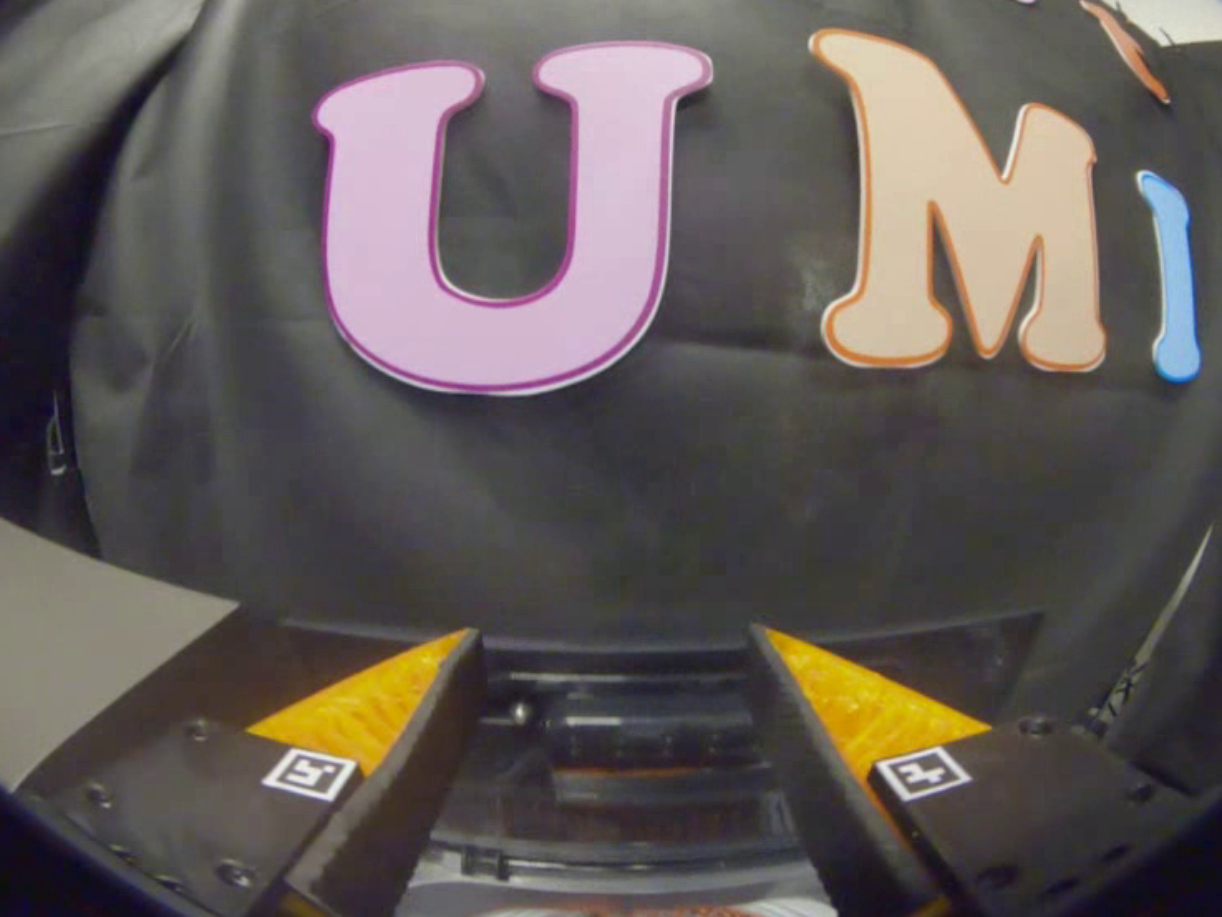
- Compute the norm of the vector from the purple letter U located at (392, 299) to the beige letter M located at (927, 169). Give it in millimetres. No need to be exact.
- 405mm.
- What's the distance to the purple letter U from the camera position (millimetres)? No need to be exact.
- 367mm.
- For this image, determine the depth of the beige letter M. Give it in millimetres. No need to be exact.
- 304mm.
